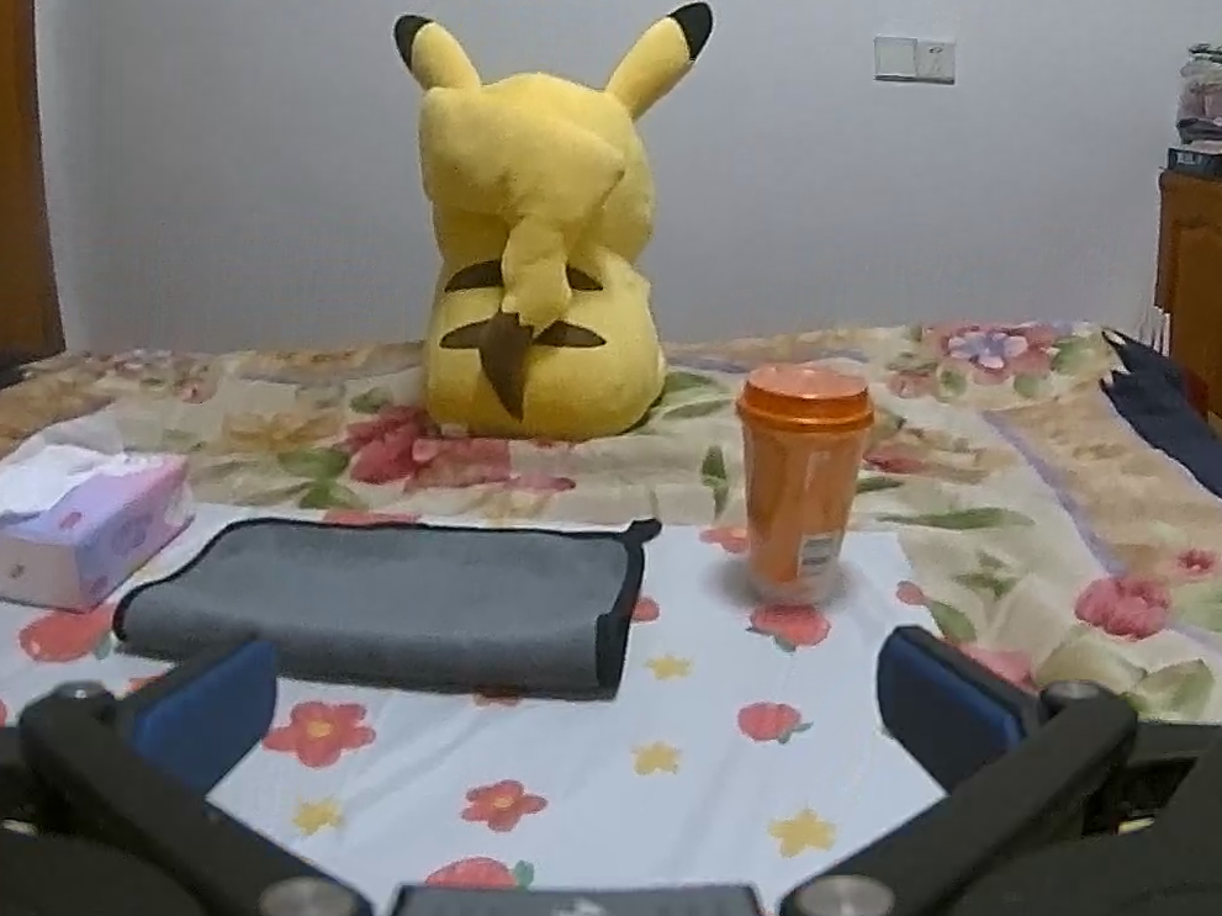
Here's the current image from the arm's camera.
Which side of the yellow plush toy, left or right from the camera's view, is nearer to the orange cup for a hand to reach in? right
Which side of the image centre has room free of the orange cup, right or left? left
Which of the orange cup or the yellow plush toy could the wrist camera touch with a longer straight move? the yellow plush toy
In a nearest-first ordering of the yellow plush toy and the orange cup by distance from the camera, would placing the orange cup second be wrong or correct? wrong
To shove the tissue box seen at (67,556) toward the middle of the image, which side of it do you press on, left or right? left
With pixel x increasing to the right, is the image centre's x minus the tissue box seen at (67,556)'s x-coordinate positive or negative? positive
